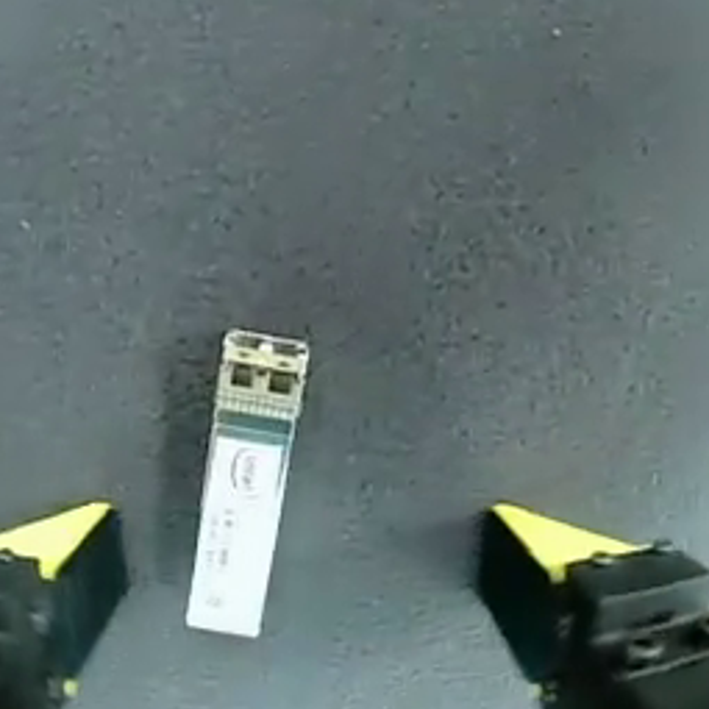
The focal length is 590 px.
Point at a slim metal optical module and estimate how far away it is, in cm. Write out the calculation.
Location: (243, 518)
Opposite edges: (203, 476), (285, 490)
Size in the image = sqrt((285 - 203)^2 + (490 - 476)^2) = 83 px
Physical size: about 1.4 cm
Distance from the camera = focal length * physical size / size in the image = 590 * 1.4 / 83 = 10.0 cm
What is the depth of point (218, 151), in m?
0.096
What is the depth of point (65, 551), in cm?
7.8
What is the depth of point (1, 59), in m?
0.096
